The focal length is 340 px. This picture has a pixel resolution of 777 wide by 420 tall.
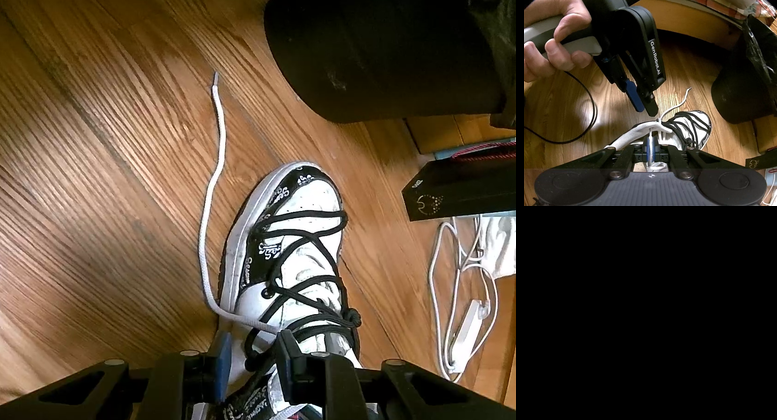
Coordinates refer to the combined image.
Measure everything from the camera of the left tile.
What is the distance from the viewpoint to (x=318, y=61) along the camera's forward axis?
1.048ft

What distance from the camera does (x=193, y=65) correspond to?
281 mm

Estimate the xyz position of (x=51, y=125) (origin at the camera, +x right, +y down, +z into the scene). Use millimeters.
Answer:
(-136, -60, 196)

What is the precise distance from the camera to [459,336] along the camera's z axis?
0.637m

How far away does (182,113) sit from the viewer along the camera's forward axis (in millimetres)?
268

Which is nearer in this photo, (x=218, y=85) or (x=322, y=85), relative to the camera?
(x=218, y=85)

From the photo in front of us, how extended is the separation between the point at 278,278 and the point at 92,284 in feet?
0.405

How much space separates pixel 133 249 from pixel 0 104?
0.140 metres

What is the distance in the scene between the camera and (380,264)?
1.449ft

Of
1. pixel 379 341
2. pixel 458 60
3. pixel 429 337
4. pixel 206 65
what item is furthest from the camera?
pixel 429 337

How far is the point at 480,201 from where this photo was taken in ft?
1.379

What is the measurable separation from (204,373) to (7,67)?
0.229 meters

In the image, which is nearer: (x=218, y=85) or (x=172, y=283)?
(x=172, y=283)

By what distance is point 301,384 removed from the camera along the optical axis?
100 mm

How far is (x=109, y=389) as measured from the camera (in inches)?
3.04

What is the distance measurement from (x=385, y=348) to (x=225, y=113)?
37.0 cm

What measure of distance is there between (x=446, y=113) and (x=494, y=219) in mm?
688

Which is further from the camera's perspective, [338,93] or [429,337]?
[429,337]

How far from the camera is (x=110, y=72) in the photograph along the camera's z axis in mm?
229

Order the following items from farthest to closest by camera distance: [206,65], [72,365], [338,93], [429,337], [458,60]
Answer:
[429,337] → [338,93] → [206,65] → [458,60] → [72,365]

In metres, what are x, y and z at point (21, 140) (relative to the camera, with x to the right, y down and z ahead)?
(-0.150, -0.050, 0.182)

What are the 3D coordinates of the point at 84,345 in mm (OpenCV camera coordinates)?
(-113, 84, 191)

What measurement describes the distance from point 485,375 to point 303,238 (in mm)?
946
